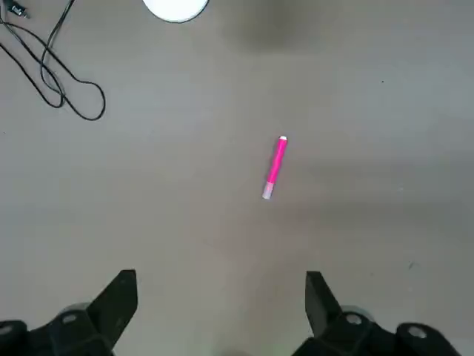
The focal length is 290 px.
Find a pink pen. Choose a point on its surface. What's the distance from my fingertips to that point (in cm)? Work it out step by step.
Where the fingertips would meet: pixel (223, 275), depth ≈ 15.6 cm
Pink pen: pixel (282, 141), depth ≈ 57.9 cm
Ahead = object depth - fingertip depth = 57.9 - 15.6 = 42.3 cm
Right of the fingertips ≈ 9.7 cm
Down from the fingertips ≈ -13.3 cm
Total distance = sqrt(ahead^2 + right^2 + down^2) = sqrt(42.3^2 + 9.7^2 + (-13.3)^2) = 45.4 cm
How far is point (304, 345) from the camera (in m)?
0.077
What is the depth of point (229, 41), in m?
0.560
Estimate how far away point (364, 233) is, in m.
0.616
